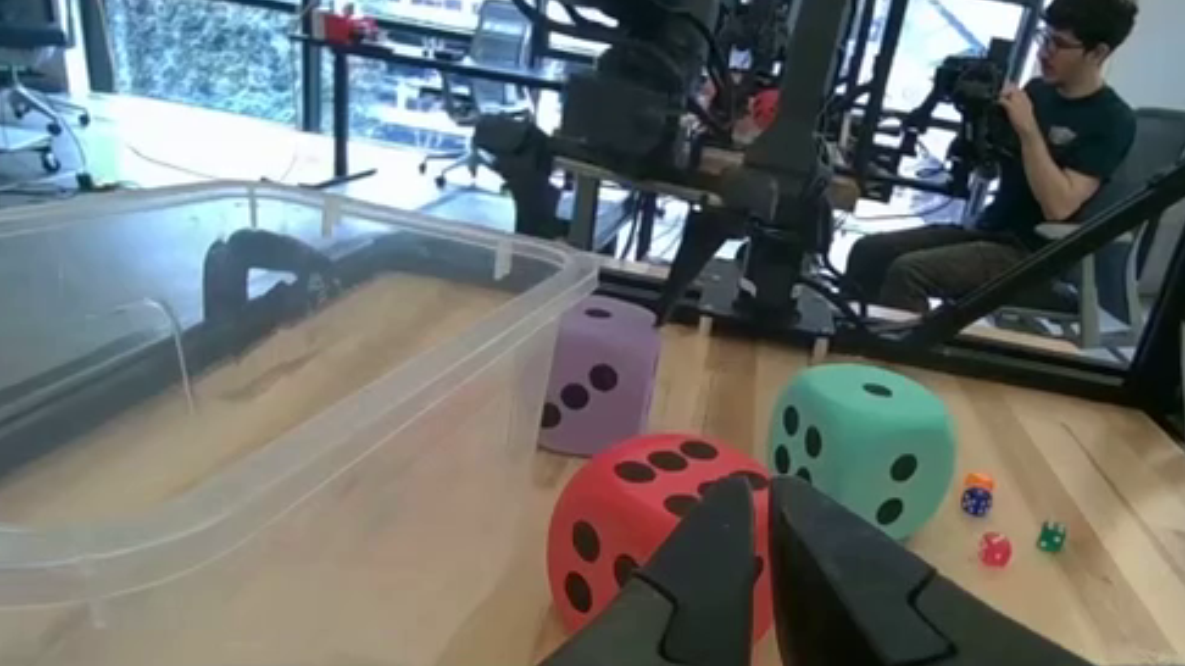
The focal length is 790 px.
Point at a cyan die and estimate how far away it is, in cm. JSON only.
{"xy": [861, 440], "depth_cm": 41.3}
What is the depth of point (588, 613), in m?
0.321
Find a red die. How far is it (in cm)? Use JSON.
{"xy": [637, 486], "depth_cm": 31.0}
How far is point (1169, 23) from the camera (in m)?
3.823
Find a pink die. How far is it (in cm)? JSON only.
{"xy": [996, 550], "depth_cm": 45.0}
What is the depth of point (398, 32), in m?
4.154
